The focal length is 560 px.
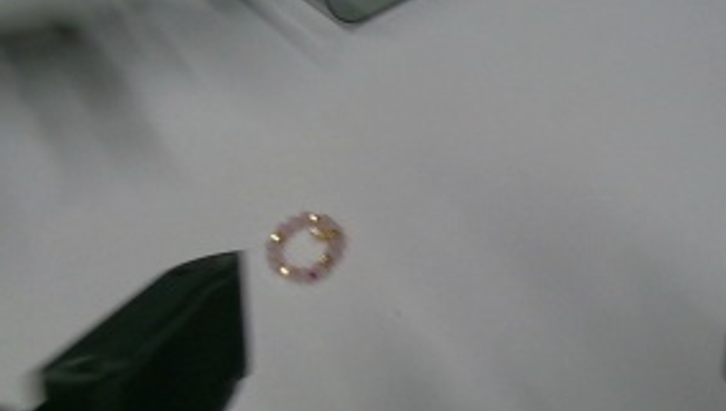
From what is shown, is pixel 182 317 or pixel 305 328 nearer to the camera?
pixel 182 317

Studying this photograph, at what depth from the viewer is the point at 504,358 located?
150mm

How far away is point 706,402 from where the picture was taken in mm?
128

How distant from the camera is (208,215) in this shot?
216mm

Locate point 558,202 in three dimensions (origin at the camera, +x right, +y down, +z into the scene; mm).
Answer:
(65, -1, 180)

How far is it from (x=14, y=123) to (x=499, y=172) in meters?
0.236

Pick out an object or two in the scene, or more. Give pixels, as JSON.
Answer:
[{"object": "ring", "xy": [305, 246]}]

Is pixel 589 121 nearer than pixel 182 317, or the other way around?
pixel 182 317

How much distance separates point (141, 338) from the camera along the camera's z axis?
6.3cm

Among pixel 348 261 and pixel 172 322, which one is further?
pixel 348 261

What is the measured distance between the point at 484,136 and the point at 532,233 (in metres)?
0.050

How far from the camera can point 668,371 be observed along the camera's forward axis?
0.445 ft

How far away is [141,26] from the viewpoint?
328 millimetres

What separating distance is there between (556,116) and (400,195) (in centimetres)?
6.7

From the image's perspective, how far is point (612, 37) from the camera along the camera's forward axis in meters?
0.227

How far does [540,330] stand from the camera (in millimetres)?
152

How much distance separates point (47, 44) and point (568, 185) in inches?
11.85

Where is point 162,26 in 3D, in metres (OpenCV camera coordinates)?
(-0.108, -0.097, 0.323)
